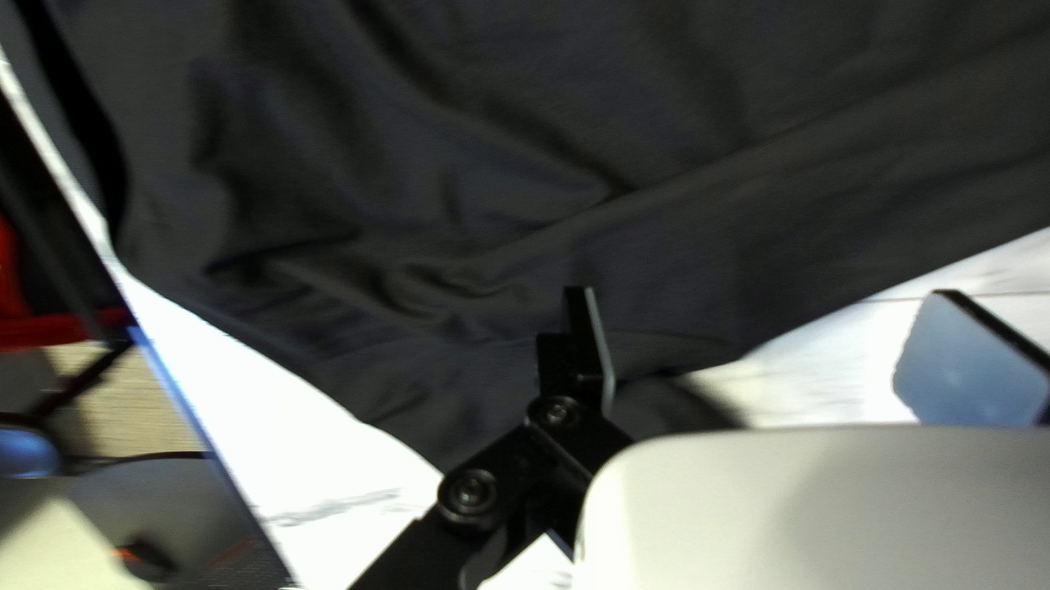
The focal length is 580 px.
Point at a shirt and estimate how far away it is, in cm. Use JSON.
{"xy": [491, 164], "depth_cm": 24.7}
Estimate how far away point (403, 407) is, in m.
0.326
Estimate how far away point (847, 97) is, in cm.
20.1
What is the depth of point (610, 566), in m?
0.066
